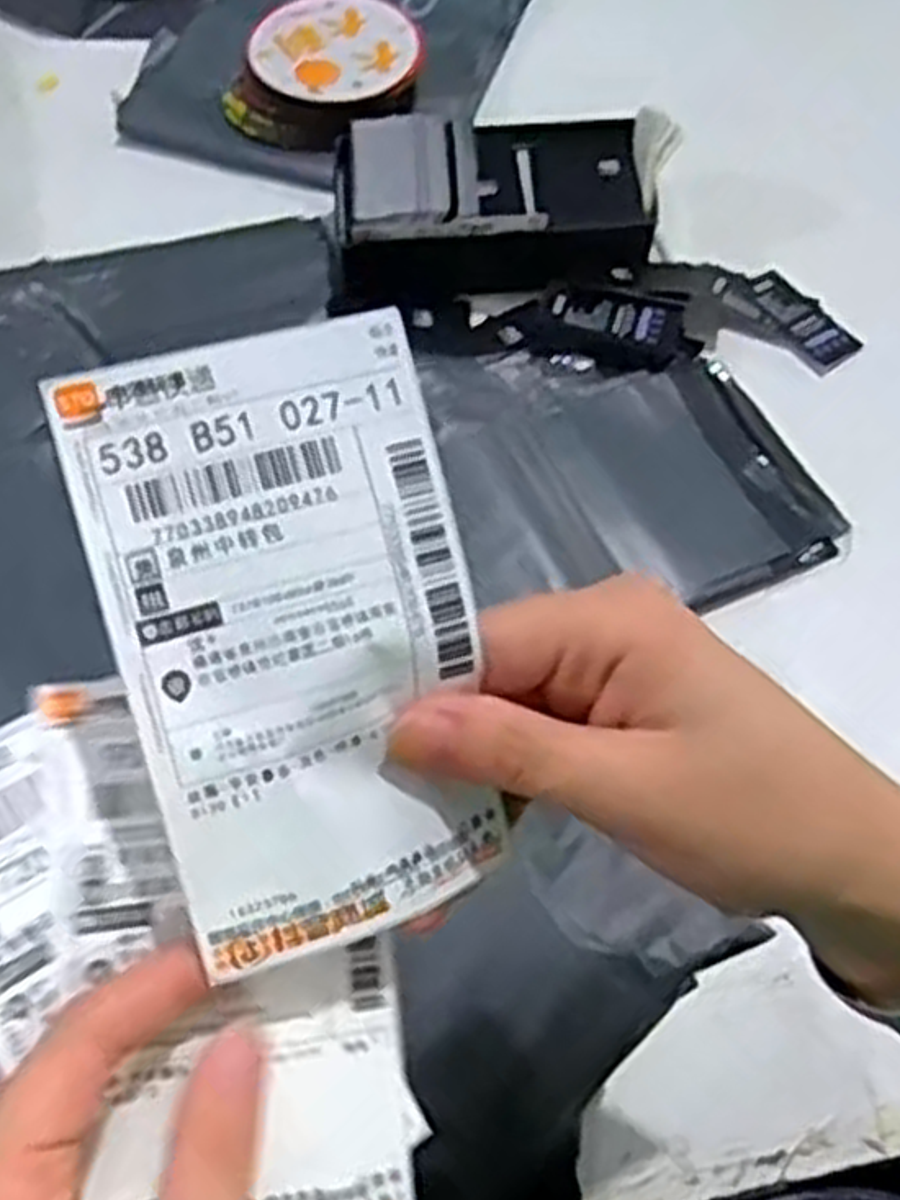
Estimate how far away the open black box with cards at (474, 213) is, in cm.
85.1
